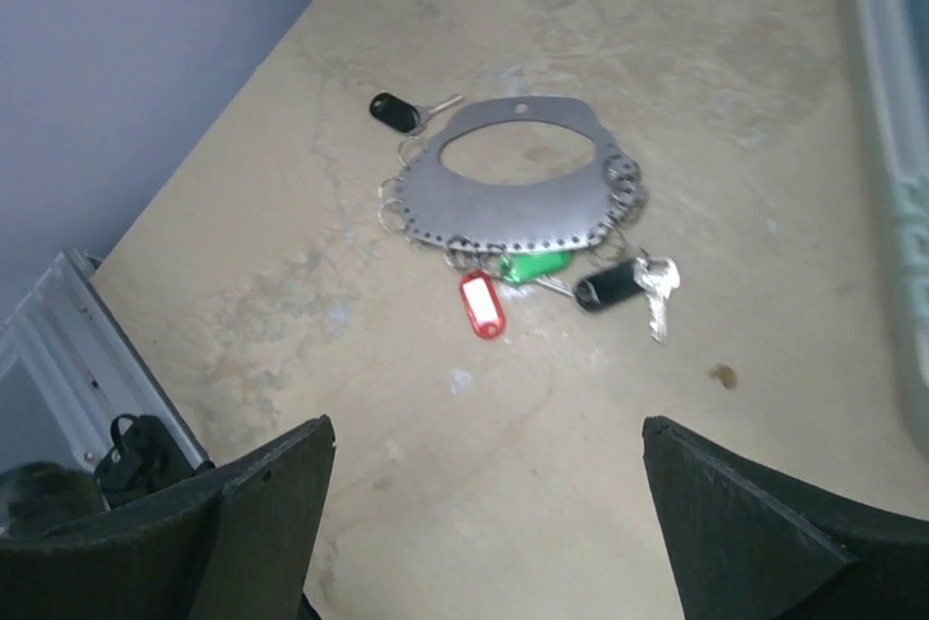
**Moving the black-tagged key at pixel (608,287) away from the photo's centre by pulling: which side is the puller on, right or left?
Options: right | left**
right

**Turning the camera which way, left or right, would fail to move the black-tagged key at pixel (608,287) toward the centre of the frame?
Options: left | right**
left

